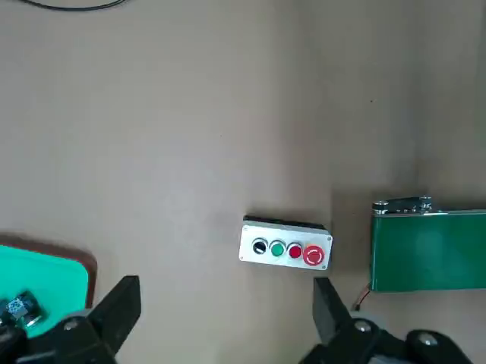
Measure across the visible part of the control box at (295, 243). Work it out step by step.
Actual size ≈ 17.0 cm
Edges: (240, 237), (330, 248)
Size in pixels = √((330 − 240)² + (248 − 237)²) = 91 px
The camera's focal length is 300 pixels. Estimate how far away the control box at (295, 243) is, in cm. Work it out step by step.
Distance from the camera = focal length × actual size ÷ size in pixels = 300 × 17.0 ÷ 91 = 56.0 cm
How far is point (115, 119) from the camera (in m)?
0.582
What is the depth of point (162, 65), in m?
0.563
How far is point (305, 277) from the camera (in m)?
0.638
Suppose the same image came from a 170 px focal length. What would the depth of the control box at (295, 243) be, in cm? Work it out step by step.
Distance from the camera = focal length × actual size ÷ size in pixels = 170 × 17.0 ÷ 91 = 31.8 cm
